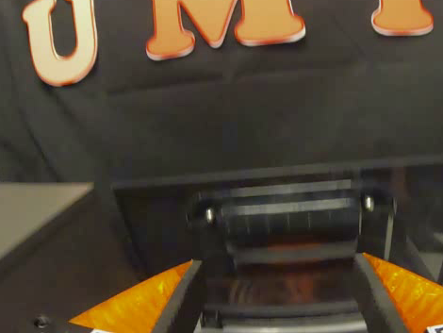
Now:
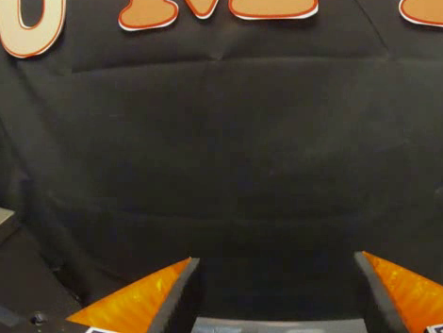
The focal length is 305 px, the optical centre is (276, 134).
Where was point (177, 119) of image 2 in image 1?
[200, 128]
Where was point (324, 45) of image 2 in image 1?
[314, 59]
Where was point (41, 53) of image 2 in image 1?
[78, 81]
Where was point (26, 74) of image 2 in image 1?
[63, 99]
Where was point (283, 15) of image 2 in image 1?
[278, 38]
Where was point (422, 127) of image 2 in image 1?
[404, 121]
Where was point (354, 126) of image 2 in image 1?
[346, 124]
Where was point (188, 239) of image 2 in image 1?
[213, 233]
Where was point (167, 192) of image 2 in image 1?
[194, 191]
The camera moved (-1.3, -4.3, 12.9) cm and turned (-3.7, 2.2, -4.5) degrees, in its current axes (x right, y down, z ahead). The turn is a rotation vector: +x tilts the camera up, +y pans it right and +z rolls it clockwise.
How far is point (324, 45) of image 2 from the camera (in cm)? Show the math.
Match in image 1: (314, 59)
Lens distortion: too large to triangulate
Estimated depth ~ 52.4 cm
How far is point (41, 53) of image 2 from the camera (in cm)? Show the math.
Match in image 1: (78, 81)
Lens distortion: too large to triangulate
Estimated depth ~ 51.5 cm
